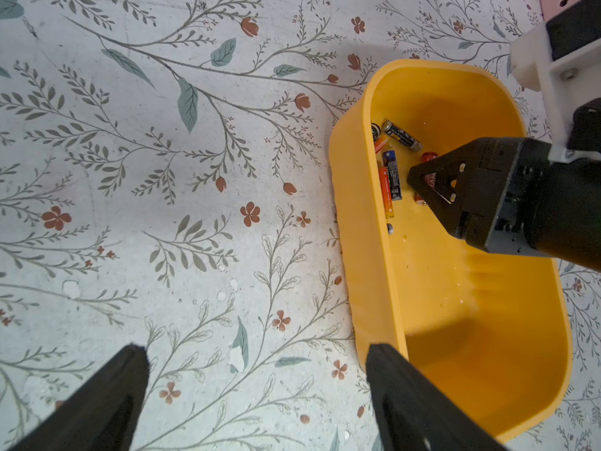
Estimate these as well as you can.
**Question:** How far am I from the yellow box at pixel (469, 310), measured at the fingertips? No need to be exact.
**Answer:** 253 millimeters

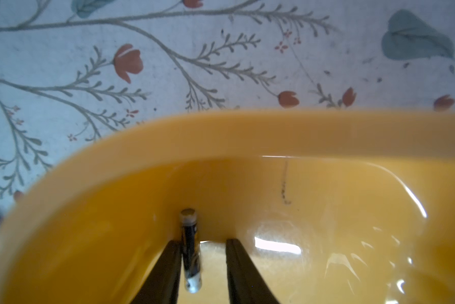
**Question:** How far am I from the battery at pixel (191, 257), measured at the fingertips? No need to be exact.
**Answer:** 11 millimeters

